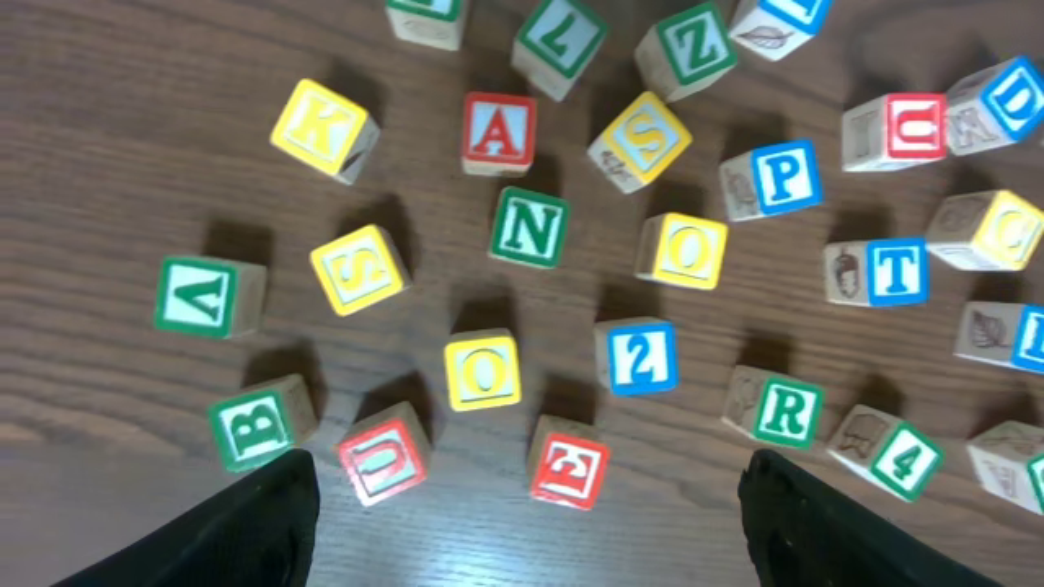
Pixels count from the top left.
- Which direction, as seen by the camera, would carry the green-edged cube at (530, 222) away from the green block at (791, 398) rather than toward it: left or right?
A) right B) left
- B
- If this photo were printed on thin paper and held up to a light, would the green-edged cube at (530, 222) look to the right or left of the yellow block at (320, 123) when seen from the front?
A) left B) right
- B
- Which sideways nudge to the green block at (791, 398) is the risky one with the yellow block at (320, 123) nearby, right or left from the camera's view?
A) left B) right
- A
